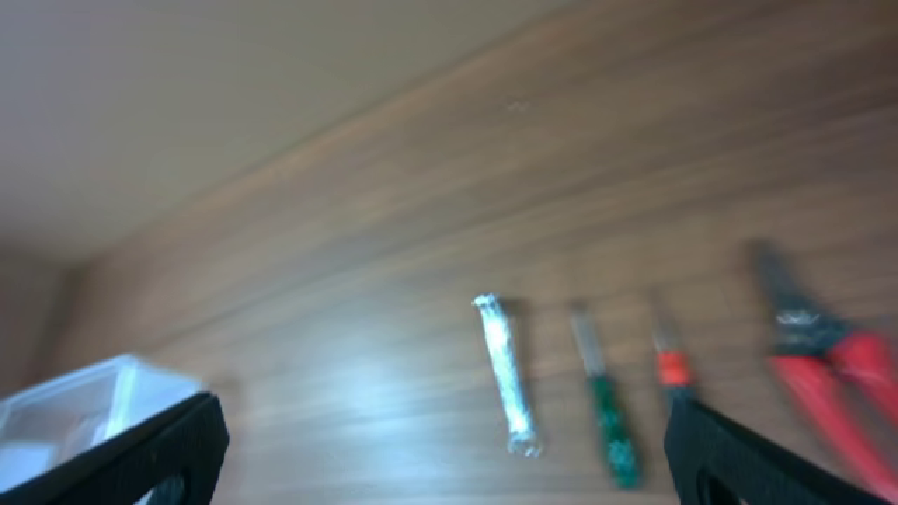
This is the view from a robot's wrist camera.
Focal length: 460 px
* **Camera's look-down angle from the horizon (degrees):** 52 deg
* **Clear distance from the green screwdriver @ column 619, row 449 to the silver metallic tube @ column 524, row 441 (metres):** 0.046 m
